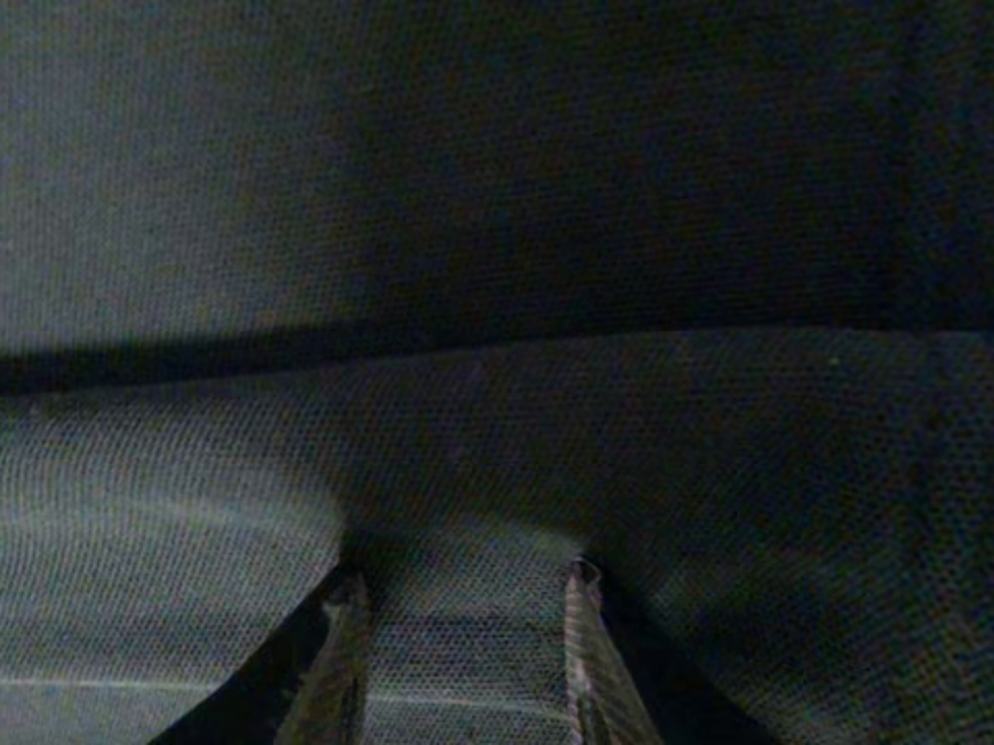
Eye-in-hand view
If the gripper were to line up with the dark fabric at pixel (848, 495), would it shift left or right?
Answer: right
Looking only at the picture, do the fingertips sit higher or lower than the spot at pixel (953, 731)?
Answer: higher
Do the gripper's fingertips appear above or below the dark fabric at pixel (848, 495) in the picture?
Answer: below
